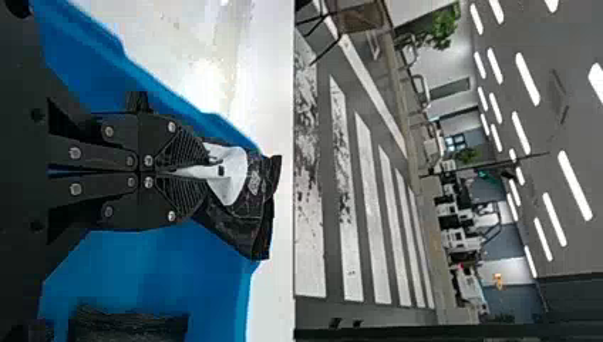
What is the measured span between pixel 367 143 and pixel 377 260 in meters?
1.46

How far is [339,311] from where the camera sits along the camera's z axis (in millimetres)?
2141

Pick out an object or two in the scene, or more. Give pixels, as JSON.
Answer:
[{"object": "white-labelled black pouch", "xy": [245, 231]}]

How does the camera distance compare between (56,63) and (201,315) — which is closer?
(56,63)

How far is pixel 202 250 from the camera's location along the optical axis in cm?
27.9

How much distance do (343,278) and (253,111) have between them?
2.10 m

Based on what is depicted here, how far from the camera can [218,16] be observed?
44.4cm

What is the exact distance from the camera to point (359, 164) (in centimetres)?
334.7

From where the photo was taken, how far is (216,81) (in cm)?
40.5

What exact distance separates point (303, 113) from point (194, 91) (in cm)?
212.1

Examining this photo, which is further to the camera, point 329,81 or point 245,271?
point 329,81

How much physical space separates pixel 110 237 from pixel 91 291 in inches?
1.59

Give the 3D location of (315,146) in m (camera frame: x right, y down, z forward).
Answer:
(0.074, -0.190, 2.477)

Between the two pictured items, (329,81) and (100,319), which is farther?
(329,81)

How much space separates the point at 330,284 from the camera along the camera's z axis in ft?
6.98

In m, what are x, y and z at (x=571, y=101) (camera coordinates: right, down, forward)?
(3.457, -0.885, 3.989)

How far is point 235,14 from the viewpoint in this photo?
19.18 inches

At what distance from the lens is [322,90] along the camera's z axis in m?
2.92
